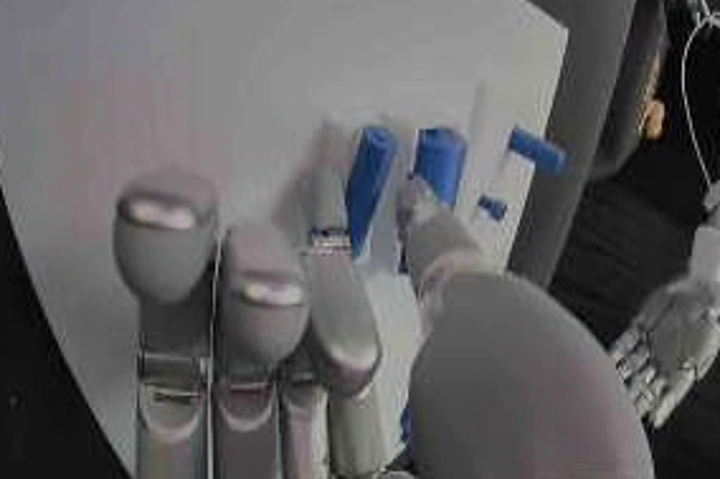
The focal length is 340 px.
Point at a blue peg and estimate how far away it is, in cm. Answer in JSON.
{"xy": [439, 163], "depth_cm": 15.3}
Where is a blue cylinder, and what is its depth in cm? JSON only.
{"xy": [373, 176], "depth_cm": 14.3}
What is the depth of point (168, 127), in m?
0.09
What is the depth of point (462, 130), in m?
0.21
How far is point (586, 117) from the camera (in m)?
0.46
